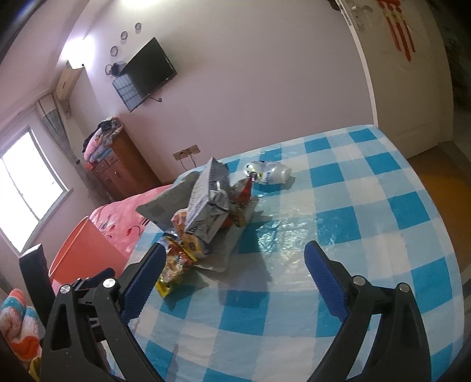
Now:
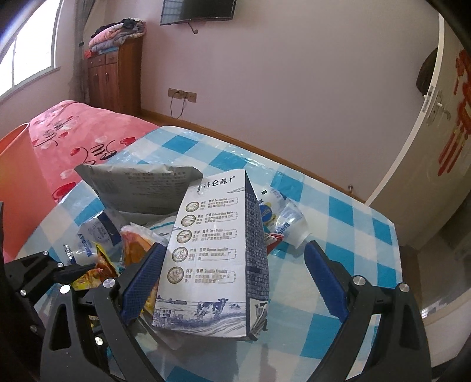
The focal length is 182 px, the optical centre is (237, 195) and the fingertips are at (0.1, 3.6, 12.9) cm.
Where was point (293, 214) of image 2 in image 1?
[273, 166]
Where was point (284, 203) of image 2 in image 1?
[264, 164]
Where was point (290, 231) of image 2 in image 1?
[273, 175]
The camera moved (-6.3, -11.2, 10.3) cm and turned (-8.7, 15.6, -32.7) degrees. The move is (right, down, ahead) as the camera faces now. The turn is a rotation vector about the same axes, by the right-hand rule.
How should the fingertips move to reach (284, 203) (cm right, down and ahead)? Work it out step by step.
Match in image 1: (264, 164)
Lens distortion: small
With the camera's turn undone = (264, 164) rotated by (8.7, -15.6, 32.7) degrees = (237, 143)
Shift in y = 143 - 203 = -60 px
Pixels from centre = 143 - 195 = -52 px
Depth = (focal length * move down - pixels from centre * move ahead) / shift = (182 * (-11.2) - (-52) * 10.3) / (-60) = (-2038.4 - (-535.6)) / (-60) = -1502.8 / (-60) = 25.0 cm
Right of the camera = (x - centre x) * depth / focal length = (284 - 237) * 25.0 / 182 = 6.5 cm
Down from the camera = (y - centre y) * depth / focal length = (203 - 195) * 25.0 / 182 = 1.1 cm
From the fingertips = (right, down, depth) - fingertips = (6.5, 1.1, 25.0) - (0.1, 3.6, 12.9) = (6.4, -2.5, 12.1) cm
Is that point where the fingertips would close? no
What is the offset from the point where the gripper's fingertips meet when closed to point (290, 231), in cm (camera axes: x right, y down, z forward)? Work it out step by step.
Match in image 1: (273, 175)
Lens distortion: small
With the camera's turn undone = (273, 175) rotated by (8.7, -15.6, 32.7) degrees = (239, 158)
Shift in y = 158 - 231 = -73 px
Pixels from centre = 158 - 195 = -37 px
Depth = (focal length * move down - pixels from centre * move ahead) / shift = (182 * (-11.2) - (-37) * 10.3) / (-73) = (-2038.4 - (-381.1)) / (-73) = -1657.3 / (-73) = 22.7 cm
Right of the camera ≈ 7.0 cm
Down from the camera ≈ 4.7 cm
From the fingertips = (right, down, depth) - fingertips = (7.0, 4.7, 22.7) - (0.1, 3.6, 12.9) = (6.9, 1.1, 9.8) cm
Is that point where the fingertips would close? no
